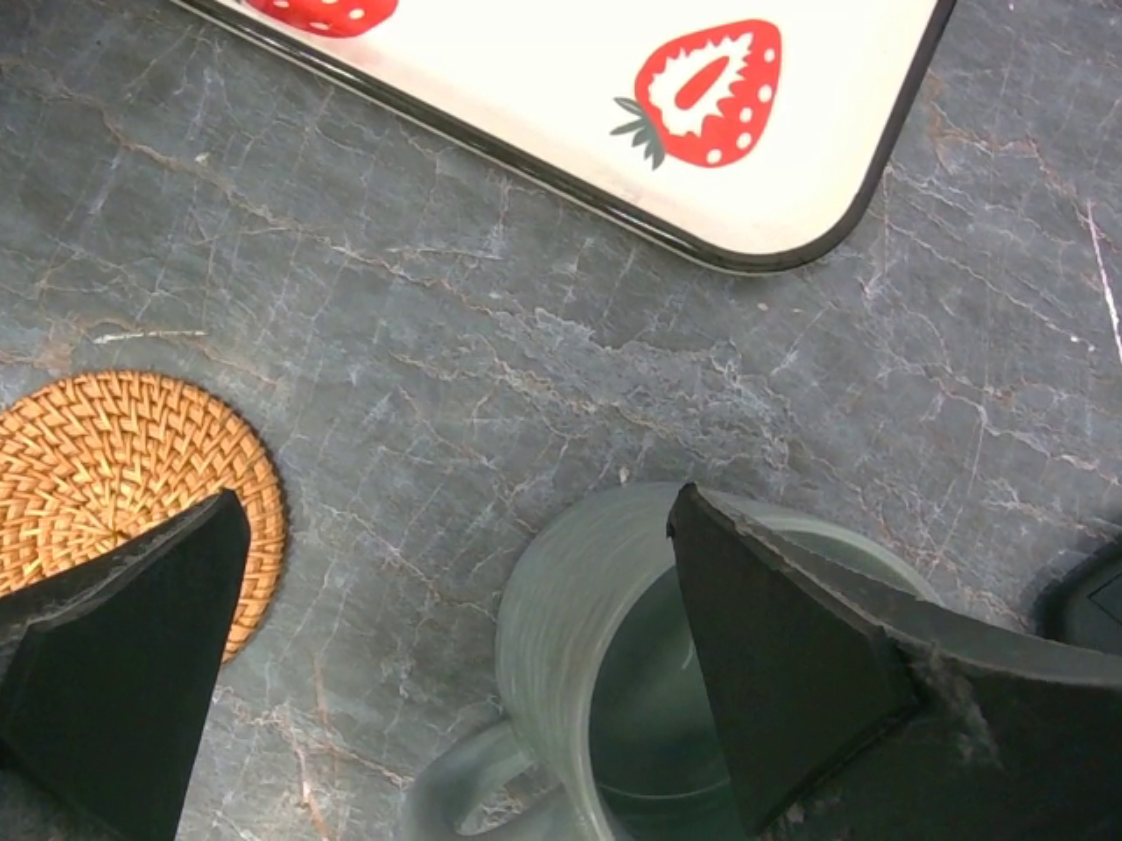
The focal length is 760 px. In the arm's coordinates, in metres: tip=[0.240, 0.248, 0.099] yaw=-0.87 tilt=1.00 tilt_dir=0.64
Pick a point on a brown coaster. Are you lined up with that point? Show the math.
Brown coaster: at (121, 445)
Where the gripper would land if lowered straight down: (433, 506)
Gap right in the image ≈ -0.095 m
Gap up in the image ≈ 0.018 m
Image right, in the arm's axes = (cos(yaw), sin(yaw)) = (cos(-0.87), sin(-0.87)) = (0.645, -0.764)
Image up, in the arm's axes = (-sin(yaw), cos(yaw)) = (0.764, 0.645)
Move = gap right * image right + gap up * image up = -0.095 * (0.645, -0.764) + 0.018 * (0.764, 0.645) = (-0.048, 0.084) m
Goal = tip + move = (0.240, 0.248) + (-0.048, 0.084) = (0.192, 0.332) m
Distance to move = sqrt((-0.048)^2 + 0.084^2) = 0.097 m
Lined up (within 0.02 m)? 0.097 >= 0.02, so no
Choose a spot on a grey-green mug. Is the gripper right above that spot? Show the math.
Grey-green mug: at (570, 586)
Where the gripper would land if lowered straight down: (433, 506)
Gap right in the image ≈ 0.031 m
Gap up in the image ≈ -0.019 m
Image right, in the arm's axes = (cos(yaw), sin(yaw)) = (cos(-0.87), sin(-0.87)) = (0.645, -0.764)
Image up, in the arm's axes = (-sin(yaw), cos(yaw)) = (0.764, 0.645)
Move = gap right * image right + gap up * image up = 0.031 * (0.645, -0.764) + (-0.019) * (0.764, 0.645) = (0.005, -0.036) m
Goal = tip + move = (0.240, 0.248) + (0.005, -0.036) = (0.245, 0.212) m
Distance to move = sqrt(0.005^2 + (-0.036)^2) = 0.036 m
Lined up (within 0.02 m)? 0.036 >= 0.02, so no
